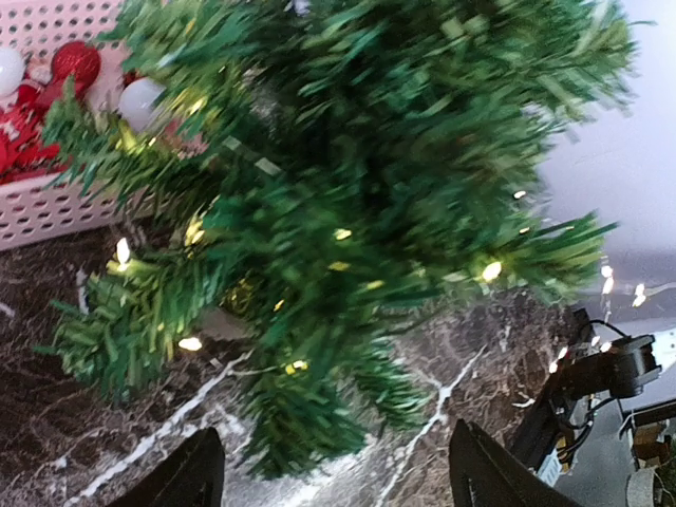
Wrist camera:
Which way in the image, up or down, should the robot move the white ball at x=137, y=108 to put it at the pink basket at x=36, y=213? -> down
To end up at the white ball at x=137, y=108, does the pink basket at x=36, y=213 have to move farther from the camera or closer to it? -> farther
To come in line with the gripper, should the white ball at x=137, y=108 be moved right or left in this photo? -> right
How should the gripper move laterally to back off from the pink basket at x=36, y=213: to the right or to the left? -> right
